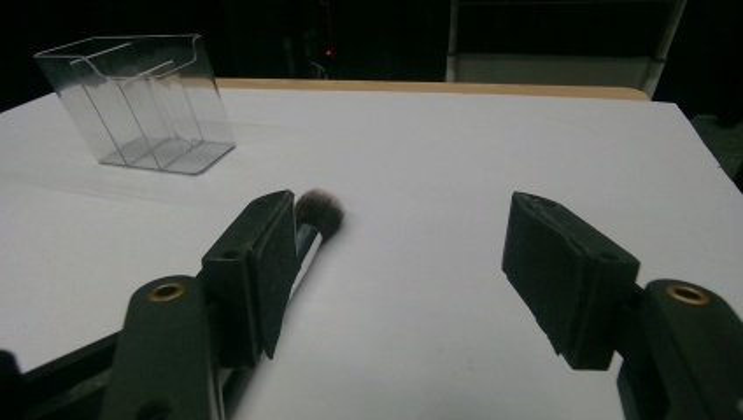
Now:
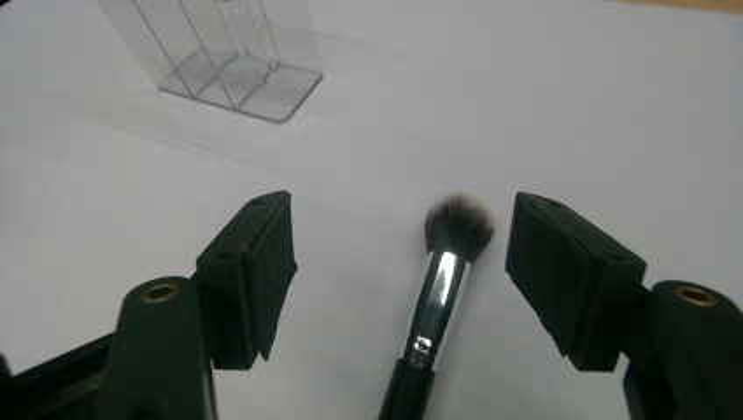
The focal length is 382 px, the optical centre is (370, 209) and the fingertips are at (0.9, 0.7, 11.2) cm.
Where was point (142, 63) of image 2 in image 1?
[90, 146]
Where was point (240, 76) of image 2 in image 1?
[169, 150]
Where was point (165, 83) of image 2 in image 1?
[106, 159]
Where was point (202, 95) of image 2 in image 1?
[136, 163]
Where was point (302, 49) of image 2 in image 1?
[221, 133]
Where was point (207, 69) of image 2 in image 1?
[144, 148]
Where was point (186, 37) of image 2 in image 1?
[132, 130]
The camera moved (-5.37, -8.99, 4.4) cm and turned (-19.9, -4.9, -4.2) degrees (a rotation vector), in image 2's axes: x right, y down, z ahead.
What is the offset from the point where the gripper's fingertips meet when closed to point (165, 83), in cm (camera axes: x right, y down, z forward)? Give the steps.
Match in image 1: (106, 159)
Lens distortion: small
Without the rotation = (106, 159) rotated by (19.9, 4.9, 4.2) degrees = (133, -2)
Parallax in y = -2 - 83 = -85 px
Pixels from centre = -2 - 209 = -211 px
Depth = (focal length * move down - pixels from centre * move ahead) / parallax = (382 * (-8.99) - (-211) * 4.4) / (-85) = (-3434.18 - (-928.4)) / (-85) = -2505.78 / (-85) = 29.5 cm
Right of the camera: about -16.0 cm
Down from the camera: about -9.8 cm
From the fingertips = (right, down, depth) - fingertips = (-16.0, -9.8, 29.5) - (0.9, 0.7, 11.2) = (-16.9, -10.5, 18.3) cm
Is that point where the fingertips would close? no
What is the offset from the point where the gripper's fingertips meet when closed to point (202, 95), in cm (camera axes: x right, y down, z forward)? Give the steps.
Match in image 1: (136, 163)
Lens distortion: small
Without the rotation = (136, 163) rotated by (19.9, 4.9, 4.2) degrees = (164, 5)
Parallax in y = 5 - 95 = -90 px
Pixels from centre = 5 - 209 = -204 px
Depth = (focal length * move down - pixels from centre * move ahead) / parallax = (382 * (-8.99) - (-204) * 4.4) / (-90) = (-3434.18 - (-897.6)) / (-90) = -2536.58 / (-90) = 28.2 cm
Right of the camera: about -12.5 cm
Down from the camera: about -8.5 cm
From the fingertips = (right, down, depth) - fingertips = (-12.5, -8.5, 28.2) - (0.9, 0.7, 11.2) = (-13.4, -9.2, 17.0) cm
Is that point where the fingertips would close? no
